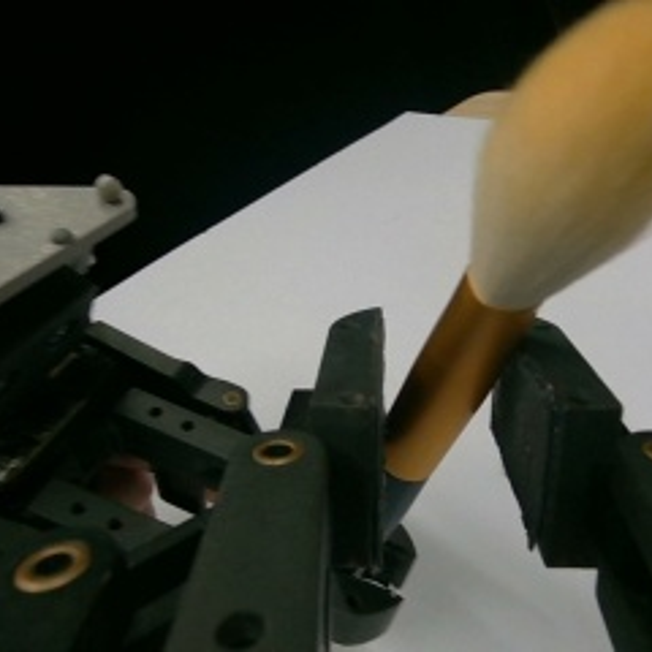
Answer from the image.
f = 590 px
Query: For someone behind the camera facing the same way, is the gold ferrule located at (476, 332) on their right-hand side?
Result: Yes.
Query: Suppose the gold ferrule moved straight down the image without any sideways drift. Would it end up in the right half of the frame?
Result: Yes.
